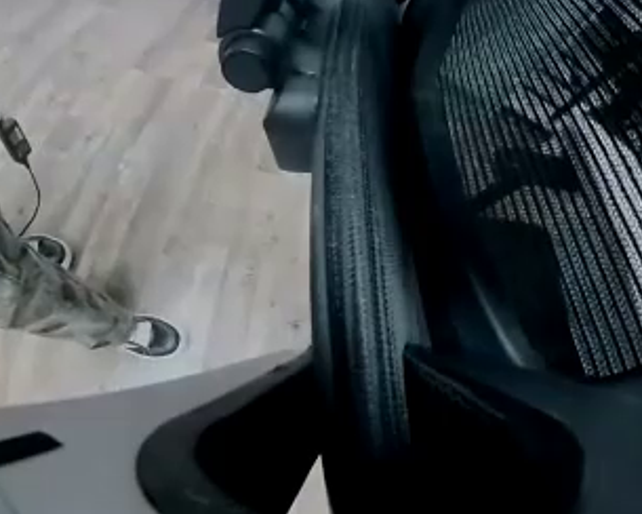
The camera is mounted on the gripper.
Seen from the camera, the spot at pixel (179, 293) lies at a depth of 0.870 m.
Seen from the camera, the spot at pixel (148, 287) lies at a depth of 0.847 m.
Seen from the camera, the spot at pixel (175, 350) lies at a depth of 0.824 m.
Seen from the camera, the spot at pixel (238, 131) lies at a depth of 1.087 m.
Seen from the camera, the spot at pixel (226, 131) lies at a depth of 1.073 m.
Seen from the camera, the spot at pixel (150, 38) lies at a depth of 1.085 m.
